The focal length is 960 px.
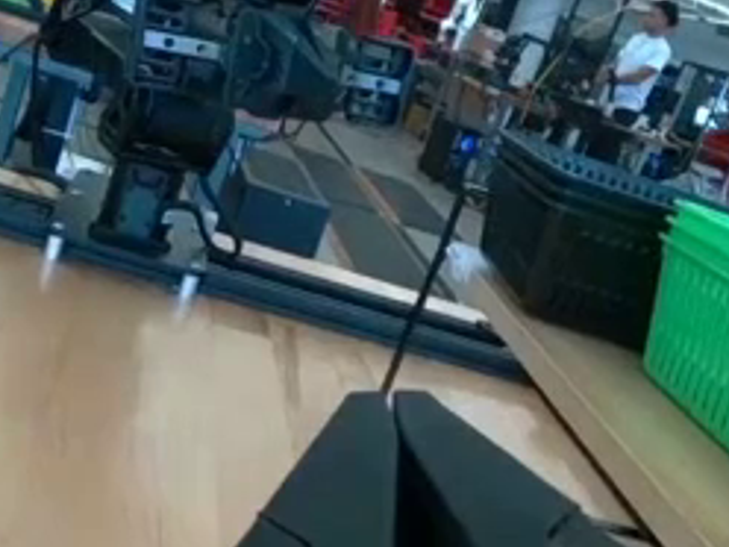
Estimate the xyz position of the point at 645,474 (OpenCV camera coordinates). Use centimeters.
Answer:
(8.6, 6.2, 29.7)

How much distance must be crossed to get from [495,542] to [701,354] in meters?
0.31

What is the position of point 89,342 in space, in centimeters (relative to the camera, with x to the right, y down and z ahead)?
(-17.8, 4.4, 59.9)

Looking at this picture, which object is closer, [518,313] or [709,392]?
[709,392]

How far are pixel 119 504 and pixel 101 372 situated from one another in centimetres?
14.1

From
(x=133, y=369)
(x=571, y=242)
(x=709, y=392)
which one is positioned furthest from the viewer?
(x=133, y=369)

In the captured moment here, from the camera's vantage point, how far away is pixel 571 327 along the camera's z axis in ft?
1.43

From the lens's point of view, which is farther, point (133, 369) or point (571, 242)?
point (133, 369)

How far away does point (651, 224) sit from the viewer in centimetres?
42.5

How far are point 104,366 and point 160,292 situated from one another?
0.524 feet

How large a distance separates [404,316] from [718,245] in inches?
20.44

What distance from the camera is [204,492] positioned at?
482 mm

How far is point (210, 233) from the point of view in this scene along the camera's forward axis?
80.8 cm

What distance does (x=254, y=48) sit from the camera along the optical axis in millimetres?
575

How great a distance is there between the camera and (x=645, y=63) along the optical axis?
210.78 inches

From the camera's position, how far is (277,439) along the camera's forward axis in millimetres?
569

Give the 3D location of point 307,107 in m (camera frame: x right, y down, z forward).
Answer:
(-0.035, -0.099, 0.561)

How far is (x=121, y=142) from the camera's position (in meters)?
0.73

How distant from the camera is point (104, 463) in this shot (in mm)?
472

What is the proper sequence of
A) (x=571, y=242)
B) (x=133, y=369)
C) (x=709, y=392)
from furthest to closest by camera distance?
(x=133, y=369) > (x=571, y=242) > (x=709, y=392)

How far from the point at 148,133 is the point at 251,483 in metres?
0.33

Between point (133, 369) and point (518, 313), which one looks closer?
point (518, 313)

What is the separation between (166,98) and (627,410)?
0.48 metres
